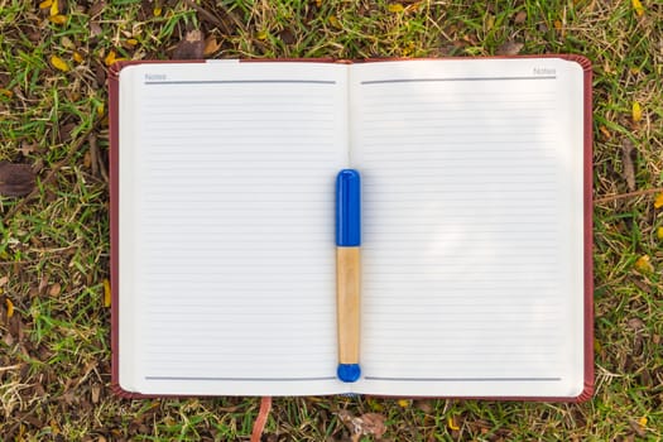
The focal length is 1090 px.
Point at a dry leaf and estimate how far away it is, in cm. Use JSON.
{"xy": [628, 163], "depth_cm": 71.5}
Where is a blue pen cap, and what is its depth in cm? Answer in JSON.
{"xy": [347, 209], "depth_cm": 66.8}
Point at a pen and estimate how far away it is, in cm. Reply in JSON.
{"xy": [349, 270], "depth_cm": 67.3}
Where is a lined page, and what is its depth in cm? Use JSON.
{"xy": [470, 226], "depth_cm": 68.1}
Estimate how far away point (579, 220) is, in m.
0.681
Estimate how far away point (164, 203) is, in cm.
68.6
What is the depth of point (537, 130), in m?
0.678
